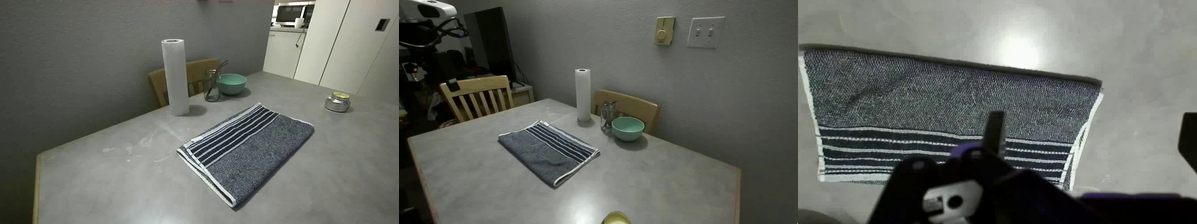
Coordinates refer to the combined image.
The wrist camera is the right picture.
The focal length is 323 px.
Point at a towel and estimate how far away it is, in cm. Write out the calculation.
Location: (946, 93)
Edge pixels: (810, 112), (1086, 134)
Span in pixels = sqrt((1086 - 810)^2 + (134 - 112)^2) = 277 px
Actual span: about 41.8 cm
Distance from the camera = focal length * actual span / span in pixels = 323 * 41.8 / 277 = 48.7 cm
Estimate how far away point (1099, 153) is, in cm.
58.7
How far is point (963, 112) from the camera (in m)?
0.479
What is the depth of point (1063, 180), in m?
0.596
